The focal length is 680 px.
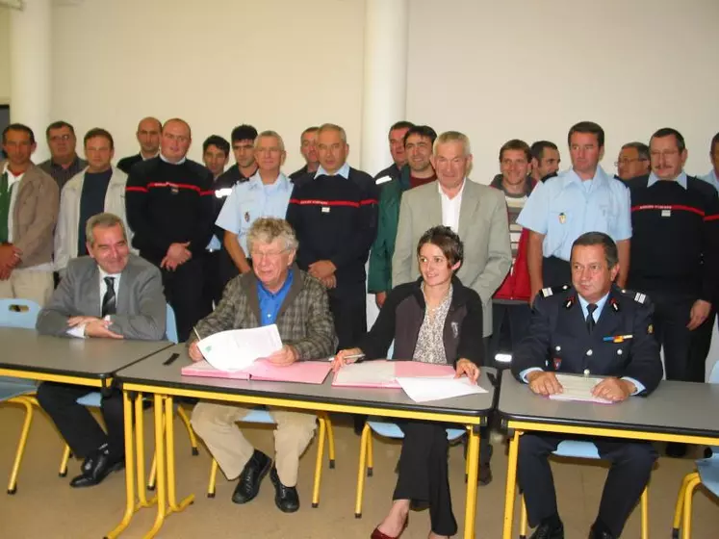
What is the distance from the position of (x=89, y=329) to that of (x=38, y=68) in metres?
4.45

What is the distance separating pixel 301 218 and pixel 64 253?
1774 mm

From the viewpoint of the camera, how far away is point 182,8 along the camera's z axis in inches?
254

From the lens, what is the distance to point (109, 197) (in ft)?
15.2

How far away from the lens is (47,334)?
3236 millimetres

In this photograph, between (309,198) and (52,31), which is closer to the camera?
(309,198)

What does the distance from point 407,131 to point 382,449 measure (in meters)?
2.01

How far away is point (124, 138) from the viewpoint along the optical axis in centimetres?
673

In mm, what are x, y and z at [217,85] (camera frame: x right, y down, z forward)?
(-1351, -1748, 6406)

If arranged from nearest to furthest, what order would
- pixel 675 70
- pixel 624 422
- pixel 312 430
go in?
pixel 624 422
pixel 312 430
pixel 675 70

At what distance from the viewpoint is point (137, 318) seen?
127 inches

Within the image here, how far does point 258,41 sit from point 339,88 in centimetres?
91

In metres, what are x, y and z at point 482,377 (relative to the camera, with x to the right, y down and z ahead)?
(0.49, 0.43, 2.71)

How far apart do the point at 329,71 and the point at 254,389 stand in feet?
13.9

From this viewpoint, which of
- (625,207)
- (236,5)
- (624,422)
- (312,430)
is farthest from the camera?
(236,5)

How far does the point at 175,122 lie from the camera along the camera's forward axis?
14.7ft

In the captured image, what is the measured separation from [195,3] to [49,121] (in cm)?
188

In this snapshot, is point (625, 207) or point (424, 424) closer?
point (424, 424)

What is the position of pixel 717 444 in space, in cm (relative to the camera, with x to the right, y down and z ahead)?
(116, 57, 219)

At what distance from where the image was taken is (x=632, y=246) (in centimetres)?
389

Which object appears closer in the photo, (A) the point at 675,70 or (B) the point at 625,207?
(B) the point at 625,207

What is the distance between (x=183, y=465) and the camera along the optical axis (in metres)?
3.63

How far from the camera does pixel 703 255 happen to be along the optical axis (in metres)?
3.90
